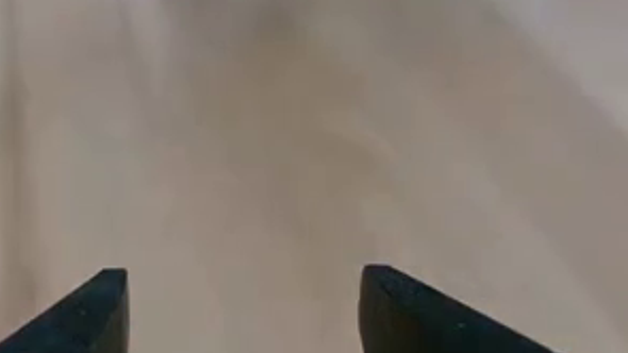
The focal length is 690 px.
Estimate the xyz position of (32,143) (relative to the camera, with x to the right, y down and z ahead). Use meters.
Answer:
(-0.096, -0.011, 0.223)

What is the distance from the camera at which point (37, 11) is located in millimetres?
282

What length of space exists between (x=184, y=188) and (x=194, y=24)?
0.299 feet

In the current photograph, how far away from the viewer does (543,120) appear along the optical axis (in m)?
0.239

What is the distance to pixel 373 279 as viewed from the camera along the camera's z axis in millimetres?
106

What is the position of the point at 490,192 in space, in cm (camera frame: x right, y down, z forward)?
(5.0, 0.5, 21.5)

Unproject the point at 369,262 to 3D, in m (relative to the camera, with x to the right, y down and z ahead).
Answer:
(0.014, 0.023, 0.195)

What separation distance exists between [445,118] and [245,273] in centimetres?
9.0

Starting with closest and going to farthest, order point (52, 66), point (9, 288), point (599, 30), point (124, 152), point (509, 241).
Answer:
1. point (9, 288)
2. point (509, 241)
3. point (124, 152)
4. point (52, 66)
5. point (599, 30)

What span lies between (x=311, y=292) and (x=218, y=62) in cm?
10.8

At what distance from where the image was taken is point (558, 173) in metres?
0.221

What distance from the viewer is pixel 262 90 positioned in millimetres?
246

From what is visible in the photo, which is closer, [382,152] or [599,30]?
[382,152]

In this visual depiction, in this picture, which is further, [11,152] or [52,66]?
[52,66]

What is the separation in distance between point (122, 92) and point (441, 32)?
121 millimetres

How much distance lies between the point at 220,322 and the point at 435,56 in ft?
0.442

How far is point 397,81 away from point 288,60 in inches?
1.57

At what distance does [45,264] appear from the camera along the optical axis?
7.39 inches

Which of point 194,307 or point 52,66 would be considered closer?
point 194,307

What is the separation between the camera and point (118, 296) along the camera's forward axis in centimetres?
9.0

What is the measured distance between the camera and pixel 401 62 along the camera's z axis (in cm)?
25.9

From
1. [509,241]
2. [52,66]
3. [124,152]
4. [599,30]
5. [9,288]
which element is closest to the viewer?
[9,288]

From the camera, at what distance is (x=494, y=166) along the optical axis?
0.223m
